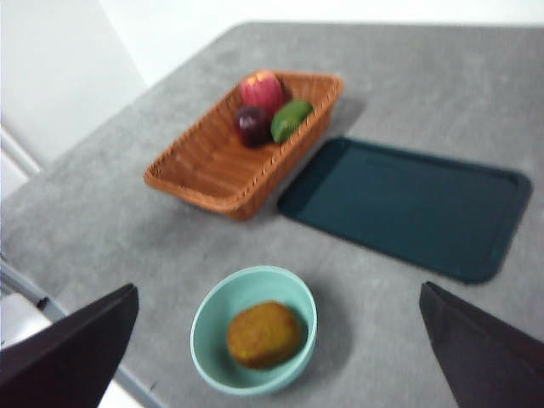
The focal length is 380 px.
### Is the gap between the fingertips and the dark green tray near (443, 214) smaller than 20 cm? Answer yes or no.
No.

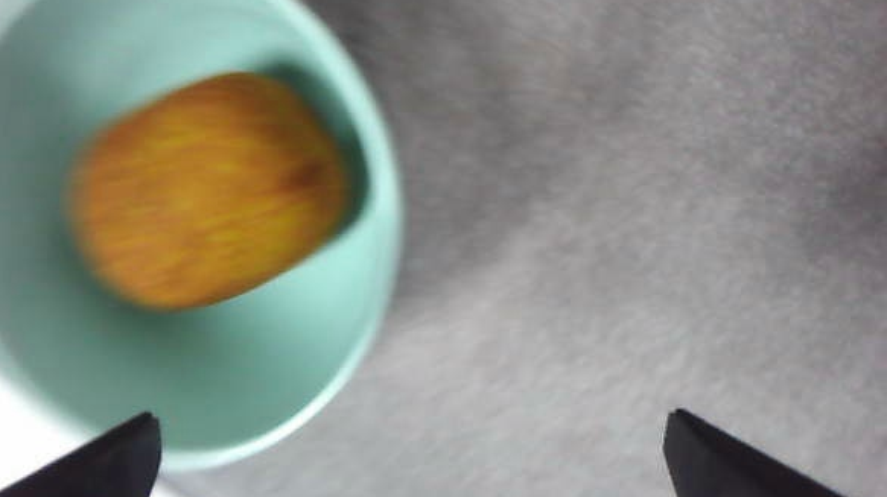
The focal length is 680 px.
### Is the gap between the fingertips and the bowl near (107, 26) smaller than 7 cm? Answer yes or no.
No.

